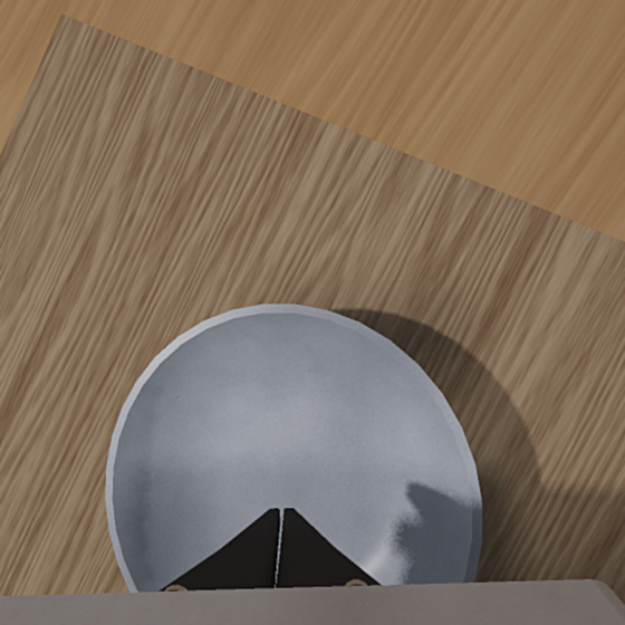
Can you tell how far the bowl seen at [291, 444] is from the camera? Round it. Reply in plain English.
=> About 0.20 meters.
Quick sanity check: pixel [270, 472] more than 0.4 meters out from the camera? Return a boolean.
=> False
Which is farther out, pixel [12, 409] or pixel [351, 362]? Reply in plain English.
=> It would be pixel [12, 409].
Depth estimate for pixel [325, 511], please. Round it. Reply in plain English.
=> I'd estimate 0.19 meters.
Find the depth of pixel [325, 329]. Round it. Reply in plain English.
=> Looks like 0.18 meters.
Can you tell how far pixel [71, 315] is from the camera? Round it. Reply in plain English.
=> 0.23 meters from the camera.
